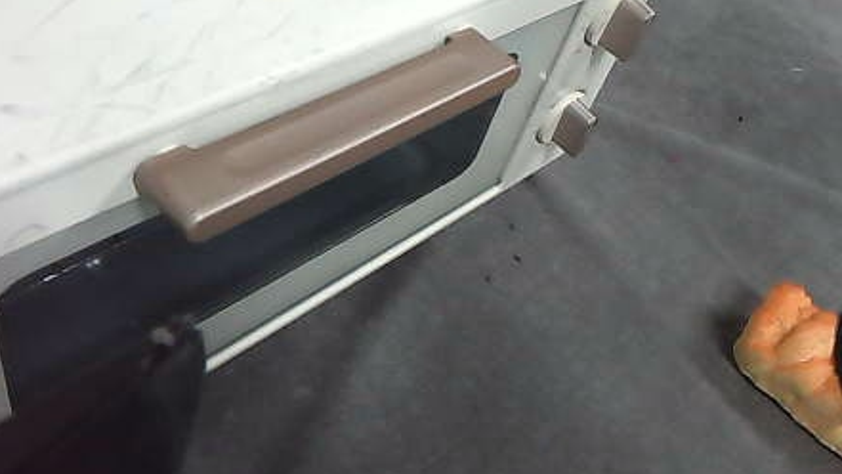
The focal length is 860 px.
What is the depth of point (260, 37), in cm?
27.1
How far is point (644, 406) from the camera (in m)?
0.468
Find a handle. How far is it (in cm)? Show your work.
Position in the image: (327, 134)
Edge pixels: (317, 100), (346, 171)
Span in the image = √((346 - 317)² + (171 - 100)²) = 77 px
Real span ≈ 2.6 cm
Distance = focal length × real span / span in the image = 860 × 2.6 / 77 = 29.0 cm
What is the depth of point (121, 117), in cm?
23.5
